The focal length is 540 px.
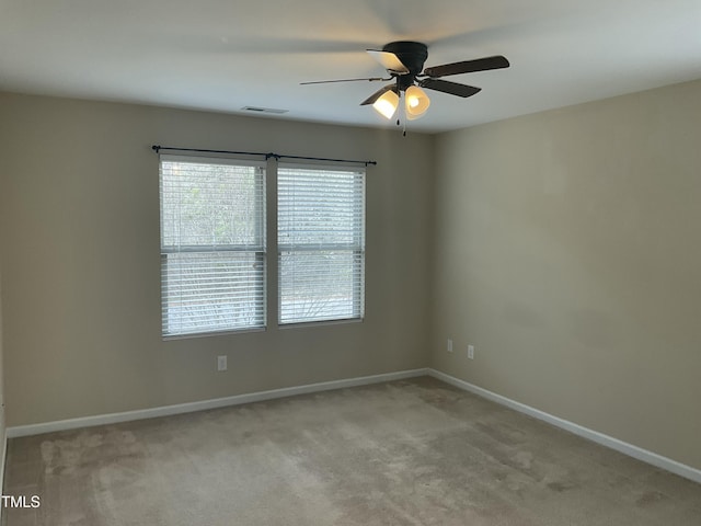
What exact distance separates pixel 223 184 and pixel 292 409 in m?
1.91

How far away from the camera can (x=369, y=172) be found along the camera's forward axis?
502 centimetres

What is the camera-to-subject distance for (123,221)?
13.3 feet

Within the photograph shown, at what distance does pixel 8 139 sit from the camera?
367cm

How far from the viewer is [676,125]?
3301 mm

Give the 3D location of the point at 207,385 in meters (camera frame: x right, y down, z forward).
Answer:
(-1.17, 1.00, 4.43)

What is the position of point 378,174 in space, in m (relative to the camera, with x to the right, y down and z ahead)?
(0.26, -0.82, 5.07)

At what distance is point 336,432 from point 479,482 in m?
1.14

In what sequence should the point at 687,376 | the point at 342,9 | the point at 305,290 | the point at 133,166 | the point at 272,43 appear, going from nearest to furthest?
the point at 342,9 < the point at 272,43 < the point at 687,376 < the point at 133,166 < the point at 305,290

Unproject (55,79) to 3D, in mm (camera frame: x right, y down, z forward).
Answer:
(-1792, -1114, 3303)

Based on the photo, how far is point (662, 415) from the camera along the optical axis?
11.3ft

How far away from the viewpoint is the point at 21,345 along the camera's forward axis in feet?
12.4

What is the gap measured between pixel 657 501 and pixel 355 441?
1847mm

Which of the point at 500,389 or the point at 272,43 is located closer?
the point at 272,43

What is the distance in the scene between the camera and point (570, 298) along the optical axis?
402 centimetres

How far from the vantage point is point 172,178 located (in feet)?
13.8

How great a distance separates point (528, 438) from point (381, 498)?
1393 mm

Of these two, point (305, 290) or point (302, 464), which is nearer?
point (302, 464)

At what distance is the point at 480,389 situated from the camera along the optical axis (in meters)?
4.87

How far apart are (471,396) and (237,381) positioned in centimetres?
206

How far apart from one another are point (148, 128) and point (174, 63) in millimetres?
1286

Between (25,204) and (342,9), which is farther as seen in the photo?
(25,204)

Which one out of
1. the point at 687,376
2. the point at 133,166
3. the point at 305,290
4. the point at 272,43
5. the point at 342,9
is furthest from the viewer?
the point at 305,290
